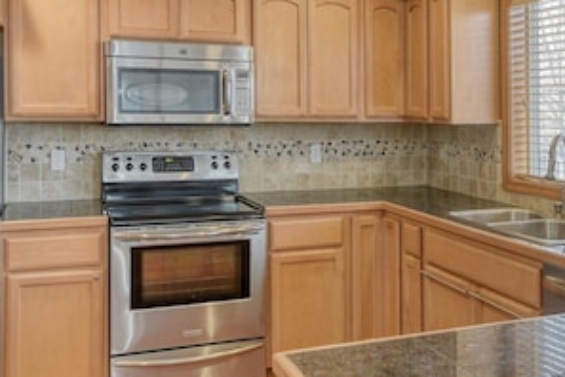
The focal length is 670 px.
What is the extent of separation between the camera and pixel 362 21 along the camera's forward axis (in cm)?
382

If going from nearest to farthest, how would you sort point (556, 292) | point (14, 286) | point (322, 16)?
point (556, 292) < point (14, 286) < point (322, 16)

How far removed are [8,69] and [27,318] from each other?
45.7 inches

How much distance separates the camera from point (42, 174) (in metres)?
3.62

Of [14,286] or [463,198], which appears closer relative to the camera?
[14,286]

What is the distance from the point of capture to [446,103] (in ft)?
11.5

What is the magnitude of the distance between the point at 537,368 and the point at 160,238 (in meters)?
2.21

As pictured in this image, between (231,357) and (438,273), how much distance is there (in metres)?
1.08

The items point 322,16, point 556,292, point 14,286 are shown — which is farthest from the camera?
point 322,16

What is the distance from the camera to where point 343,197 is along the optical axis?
151 inches

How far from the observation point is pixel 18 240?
307 cm

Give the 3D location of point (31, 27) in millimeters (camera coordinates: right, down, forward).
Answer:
(-1210, -785, 3265)

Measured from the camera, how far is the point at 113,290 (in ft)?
10.5

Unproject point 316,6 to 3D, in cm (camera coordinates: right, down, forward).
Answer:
(20, -104, 372)

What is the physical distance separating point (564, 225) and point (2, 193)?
2713mm

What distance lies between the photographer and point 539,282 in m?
2.45

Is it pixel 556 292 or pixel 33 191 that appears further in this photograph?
pixel 33 191

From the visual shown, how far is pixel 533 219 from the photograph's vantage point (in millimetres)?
3199

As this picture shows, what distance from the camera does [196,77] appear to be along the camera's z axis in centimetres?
350

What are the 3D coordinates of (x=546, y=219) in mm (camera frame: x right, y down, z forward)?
(1259, 146, 3136)

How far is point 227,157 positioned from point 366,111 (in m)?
0.85

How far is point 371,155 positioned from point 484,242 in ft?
5.10
